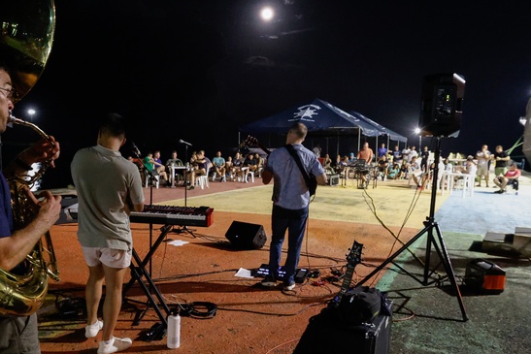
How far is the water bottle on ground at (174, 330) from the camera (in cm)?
388.9
